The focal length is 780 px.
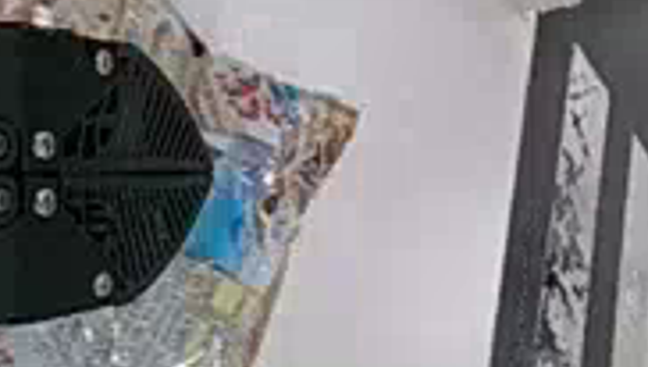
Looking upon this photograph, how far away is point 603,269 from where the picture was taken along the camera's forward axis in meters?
2.844

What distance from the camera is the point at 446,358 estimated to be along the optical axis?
0.480 meters

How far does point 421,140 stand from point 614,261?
2.727m

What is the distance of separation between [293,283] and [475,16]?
258 mm

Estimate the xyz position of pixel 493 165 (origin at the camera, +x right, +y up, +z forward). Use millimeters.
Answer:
(121, 13, 542)

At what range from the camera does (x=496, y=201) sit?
0.542 m

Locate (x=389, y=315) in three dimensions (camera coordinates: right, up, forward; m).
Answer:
(0.038, -0.074, 0.438)

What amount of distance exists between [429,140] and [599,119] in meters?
2.628

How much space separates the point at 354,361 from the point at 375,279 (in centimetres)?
4.6

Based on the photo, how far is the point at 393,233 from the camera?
44.3cm

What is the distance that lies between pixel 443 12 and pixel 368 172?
0.138 metres

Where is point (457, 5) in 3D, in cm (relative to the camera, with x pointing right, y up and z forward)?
(9.1, 12.0, 51.3)

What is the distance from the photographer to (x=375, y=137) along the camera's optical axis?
1.421 ft

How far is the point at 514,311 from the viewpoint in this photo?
223.5 centimetres

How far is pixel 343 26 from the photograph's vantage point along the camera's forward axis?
417 millimetres

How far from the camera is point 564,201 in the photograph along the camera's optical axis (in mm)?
2571

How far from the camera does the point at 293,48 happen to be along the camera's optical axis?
38.6 cm
